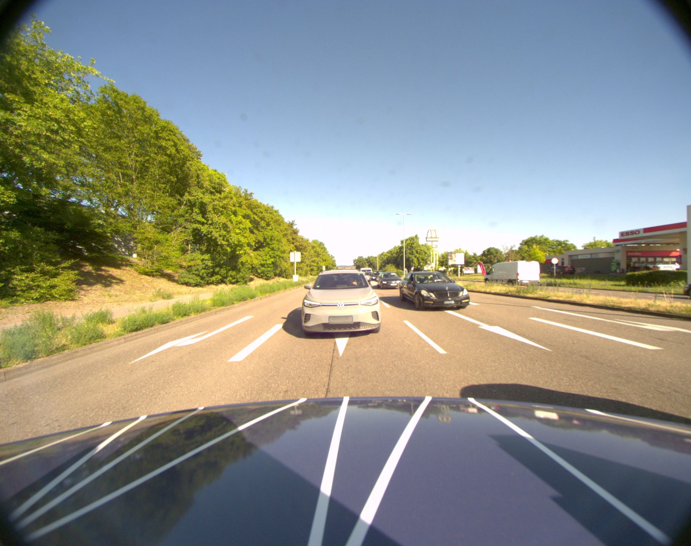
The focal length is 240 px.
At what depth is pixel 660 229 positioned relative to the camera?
26925mm

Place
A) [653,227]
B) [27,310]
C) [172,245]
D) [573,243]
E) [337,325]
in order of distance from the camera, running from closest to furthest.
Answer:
[337,325]
[27,310]
[172,245]
[653,227]
[573,243]

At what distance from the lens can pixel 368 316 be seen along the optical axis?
219 inches

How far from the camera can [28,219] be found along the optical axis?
37.6 ft

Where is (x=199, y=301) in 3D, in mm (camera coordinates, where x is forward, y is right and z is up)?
(11750, -7164, -1227)

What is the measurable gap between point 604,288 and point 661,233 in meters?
15.2

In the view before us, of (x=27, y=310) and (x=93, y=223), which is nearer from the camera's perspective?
(x=27, y=310)

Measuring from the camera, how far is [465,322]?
25.1 feet

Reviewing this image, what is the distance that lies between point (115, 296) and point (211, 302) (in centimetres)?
412

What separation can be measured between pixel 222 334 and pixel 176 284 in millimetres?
12136

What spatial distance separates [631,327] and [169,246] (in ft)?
80.3

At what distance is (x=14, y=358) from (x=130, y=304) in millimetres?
8135

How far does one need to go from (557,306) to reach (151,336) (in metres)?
14.6

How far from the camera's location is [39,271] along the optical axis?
8613 mm

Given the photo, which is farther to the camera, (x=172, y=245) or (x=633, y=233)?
(x=633, y=233)

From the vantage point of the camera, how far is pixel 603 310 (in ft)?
27.7

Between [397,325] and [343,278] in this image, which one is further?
[397,325]

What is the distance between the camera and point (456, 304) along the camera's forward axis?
8.86 meters

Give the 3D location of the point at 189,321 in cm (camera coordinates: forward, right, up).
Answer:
(837, -542, -158)

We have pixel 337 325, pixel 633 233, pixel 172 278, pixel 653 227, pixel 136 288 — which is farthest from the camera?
pixel 633 233

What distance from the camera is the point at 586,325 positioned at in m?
6.79

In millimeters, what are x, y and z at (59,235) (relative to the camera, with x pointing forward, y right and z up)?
(12010, -14209, 2009)

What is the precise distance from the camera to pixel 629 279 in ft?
73.8
